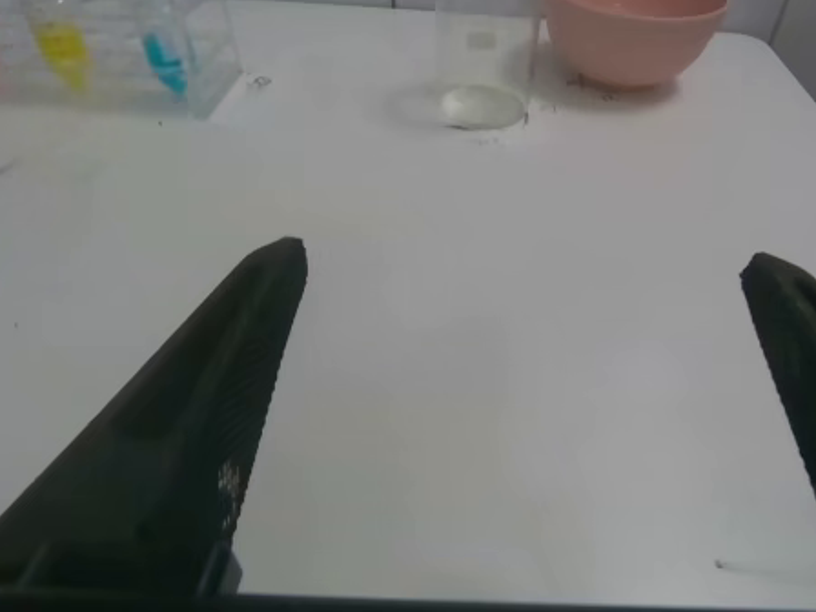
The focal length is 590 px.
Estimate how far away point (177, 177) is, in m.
0.374
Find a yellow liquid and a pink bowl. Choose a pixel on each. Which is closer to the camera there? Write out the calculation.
Yellow liquid: pixel (64, 50), depth ≈ 40.9 cm
Pink bowl: pixel (654, 0), depth ≈ 52.5 cm
Compare the depths: 40.9 < 52.5
Closer: yellow liquid
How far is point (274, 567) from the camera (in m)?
0.207
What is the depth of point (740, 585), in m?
0.211
